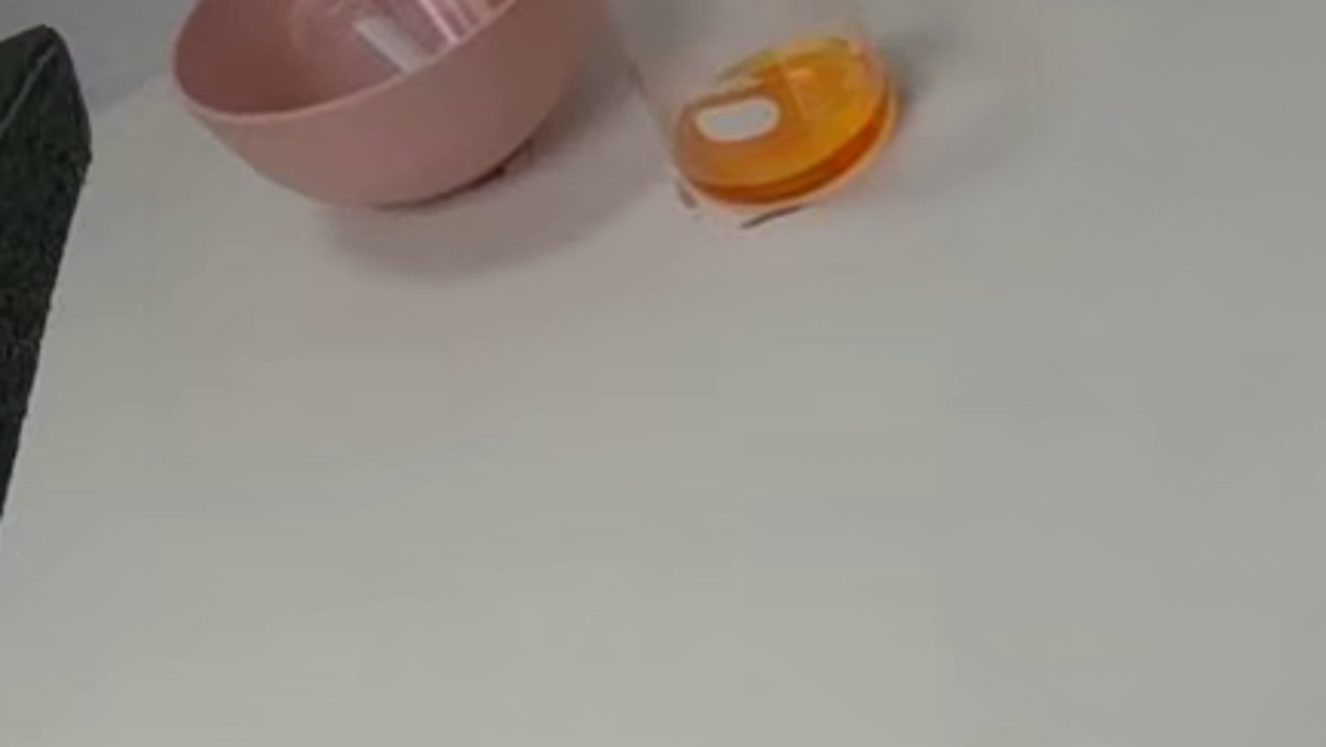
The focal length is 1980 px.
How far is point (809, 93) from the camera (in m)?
0.597
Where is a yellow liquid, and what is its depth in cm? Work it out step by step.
Location: (779, 130)
Endpoints: (674, 161), (892, 88)
Apparent size = sqrt((892 - 674)^2 + (161 - 88)^2) = 230 px
Actual size ≈ 7.1 cm
Depth = focal length * actual size / apparent size = 1980 * 7.1 / 230 = 61.1 cm
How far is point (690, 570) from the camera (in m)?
0.523
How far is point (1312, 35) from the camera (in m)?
0.587
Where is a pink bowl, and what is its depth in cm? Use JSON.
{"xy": [356, 130], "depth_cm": 63.0}
